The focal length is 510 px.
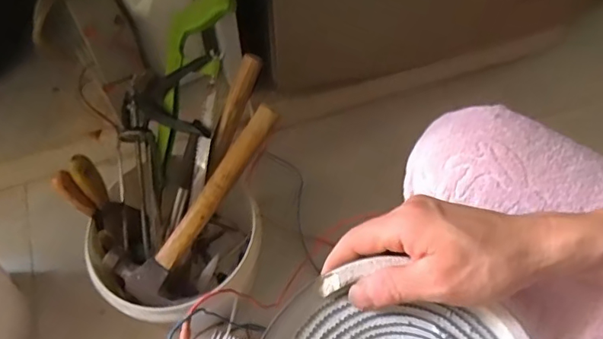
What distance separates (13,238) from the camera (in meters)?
0.871

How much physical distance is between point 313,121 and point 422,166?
568 mm

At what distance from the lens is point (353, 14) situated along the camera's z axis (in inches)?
32.31

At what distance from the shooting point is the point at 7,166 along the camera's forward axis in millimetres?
858

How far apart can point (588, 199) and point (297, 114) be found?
633 millimetres

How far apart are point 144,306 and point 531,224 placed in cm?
48.5

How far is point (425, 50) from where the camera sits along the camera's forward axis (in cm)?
90.1

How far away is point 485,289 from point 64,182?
521mm

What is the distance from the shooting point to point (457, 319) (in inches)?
13.97

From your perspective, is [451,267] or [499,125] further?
[499,125]

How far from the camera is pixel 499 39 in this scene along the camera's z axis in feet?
3.031

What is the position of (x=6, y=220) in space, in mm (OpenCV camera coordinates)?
(-500, 86, 870)

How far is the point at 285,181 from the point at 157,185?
0.778 ft

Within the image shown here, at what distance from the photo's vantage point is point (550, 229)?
0.321 meters

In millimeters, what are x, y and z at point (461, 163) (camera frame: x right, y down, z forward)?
(122, -4, 393)

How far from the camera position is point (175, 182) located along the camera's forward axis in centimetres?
71.1

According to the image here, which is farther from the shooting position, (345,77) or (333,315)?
(345,77)

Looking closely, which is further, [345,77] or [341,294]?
[345,77]

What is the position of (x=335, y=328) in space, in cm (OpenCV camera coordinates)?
(2.3, 10.8, 34.7)

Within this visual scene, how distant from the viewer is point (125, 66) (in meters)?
0.793

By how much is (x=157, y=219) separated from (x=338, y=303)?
44.0 cm

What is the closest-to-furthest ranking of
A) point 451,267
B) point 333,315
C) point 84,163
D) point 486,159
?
point 451,267
point 333,315
point 486,159
point 84,163

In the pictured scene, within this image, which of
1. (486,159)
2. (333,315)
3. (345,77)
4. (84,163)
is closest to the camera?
(333,315)
